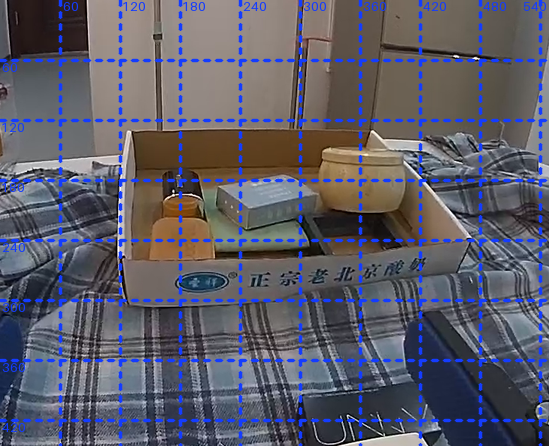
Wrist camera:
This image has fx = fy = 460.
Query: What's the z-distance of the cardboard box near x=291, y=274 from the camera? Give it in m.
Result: Roughly 0.282m.
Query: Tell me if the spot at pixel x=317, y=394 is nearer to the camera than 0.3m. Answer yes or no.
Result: Yes.
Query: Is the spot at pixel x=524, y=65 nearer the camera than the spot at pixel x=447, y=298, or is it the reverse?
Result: The spot at pixel x=447, y=298.
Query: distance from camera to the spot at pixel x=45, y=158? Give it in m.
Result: Roughly 2.021m.
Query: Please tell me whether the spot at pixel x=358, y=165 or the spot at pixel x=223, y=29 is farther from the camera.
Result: The spot at pixel x=223, y=29.
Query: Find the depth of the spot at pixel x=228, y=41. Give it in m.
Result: Roughly 1.634m.
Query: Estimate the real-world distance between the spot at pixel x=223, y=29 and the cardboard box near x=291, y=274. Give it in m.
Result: Roughly 1.532m.
